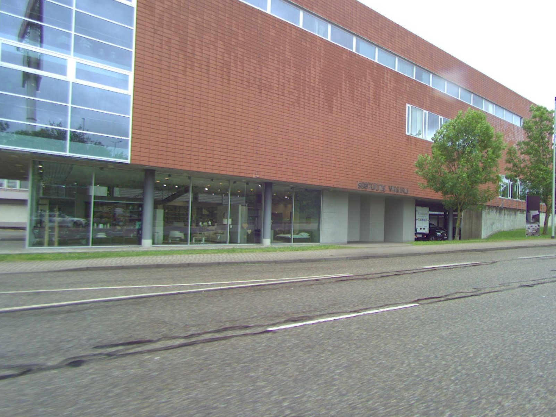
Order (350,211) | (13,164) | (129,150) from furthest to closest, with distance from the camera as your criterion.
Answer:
(350,211) → (13,164) → (129,150)

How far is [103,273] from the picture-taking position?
9547mm

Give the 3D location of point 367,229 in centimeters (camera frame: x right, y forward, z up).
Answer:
(775, 2917, -178)

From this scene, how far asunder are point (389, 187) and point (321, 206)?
607cm

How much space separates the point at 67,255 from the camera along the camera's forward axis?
12862 mm

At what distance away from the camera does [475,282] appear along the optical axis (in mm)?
7898

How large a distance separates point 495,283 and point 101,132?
1650 centimetres

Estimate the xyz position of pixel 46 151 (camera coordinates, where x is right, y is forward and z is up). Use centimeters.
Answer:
(-984, 1519, 232)

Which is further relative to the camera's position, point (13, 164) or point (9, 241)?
point (13, 164)

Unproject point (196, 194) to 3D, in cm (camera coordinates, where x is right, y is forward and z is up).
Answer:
(-787, 3381, 129)

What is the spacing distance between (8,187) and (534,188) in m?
61.4

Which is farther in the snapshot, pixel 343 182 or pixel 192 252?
pixel 343 182

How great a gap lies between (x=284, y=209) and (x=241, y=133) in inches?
613

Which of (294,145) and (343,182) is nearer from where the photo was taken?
(294,145)

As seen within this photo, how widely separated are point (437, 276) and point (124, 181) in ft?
86.5

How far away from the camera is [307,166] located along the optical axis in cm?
2293

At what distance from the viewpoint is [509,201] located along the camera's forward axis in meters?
40.2

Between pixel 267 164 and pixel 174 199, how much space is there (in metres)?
14.5

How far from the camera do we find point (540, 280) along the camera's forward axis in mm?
8082

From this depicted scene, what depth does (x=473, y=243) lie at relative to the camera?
60.5 feet

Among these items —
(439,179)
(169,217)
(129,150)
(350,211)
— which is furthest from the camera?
(169,217)

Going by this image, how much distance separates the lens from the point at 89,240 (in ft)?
58.5

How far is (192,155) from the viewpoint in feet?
61.0
